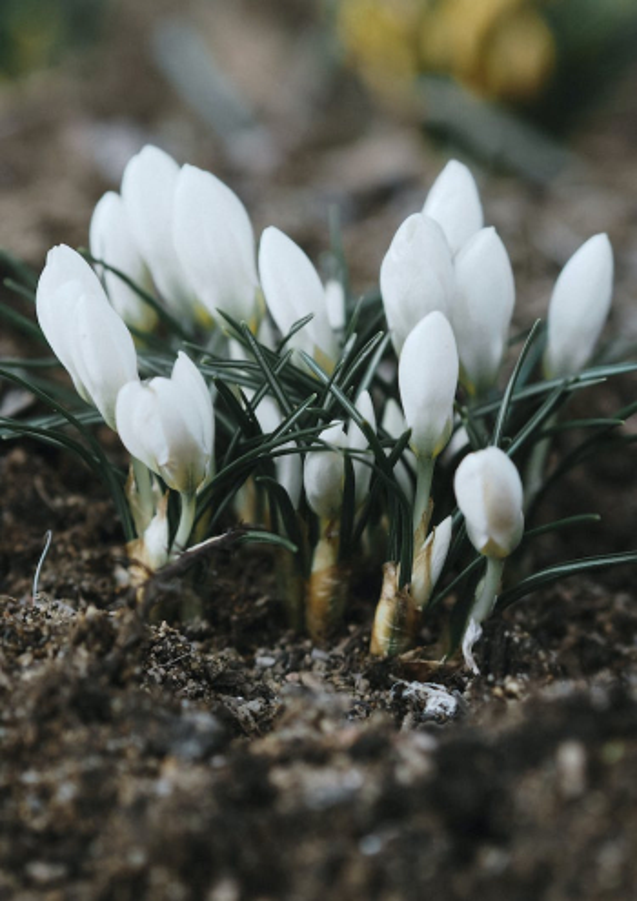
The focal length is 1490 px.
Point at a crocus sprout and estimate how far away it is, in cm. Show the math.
Location: (330, 514)
Edges: (317, 637), (363, 392)
Size in pixels = sqrt((363 - 317)^2 + (637 - 392)^2) = 249 px
Physical size: about 5.9 cm
Distance from the camera = focal length * physical size / size in pixels = 1490 * 5.9 / 249 = 35.3 cm
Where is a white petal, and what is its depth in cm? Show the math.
Location: (157, 222)
Edges: (142, 150), (177, 312)
Size in pixels = sqrt((177 - 142)^2 + (312 - 150)^2) = 166 px
Physical size: about 4.1 cm
Distance from the camera = focal length * physical size / size in pixels = 1490 * 4.1 / 166 = 36.8 cm
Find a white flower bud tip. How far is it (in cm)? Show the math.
Location: (430, 384)
Edges: (426, 457), (432, 313)
Size in pixels = sqrt((432 - 426)^2 + (457 - 313)^2) = 144 px
Physical size: about 3.2 cm
Distance from the camera = focal length * physical size / size in pixels = 1490 * 3.2 / 144 = 33.1 cm
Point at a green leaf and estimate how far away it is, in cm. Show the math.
Location: (512, 386)
Edges: (494, 446), (539, 319)
Size in pixels = sqrt((539 - 494)^2 + (446 - 319)^2) = 135 px
Physical size: about 3.1 cm
Distance from the camera = focal length * physical size / size in pixels = 1490 * 3.1 / 135 = 34.2 cm
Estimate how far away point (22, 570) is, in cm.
38.4
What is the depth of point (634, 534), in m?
0.442
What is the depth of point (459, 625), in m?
0.350
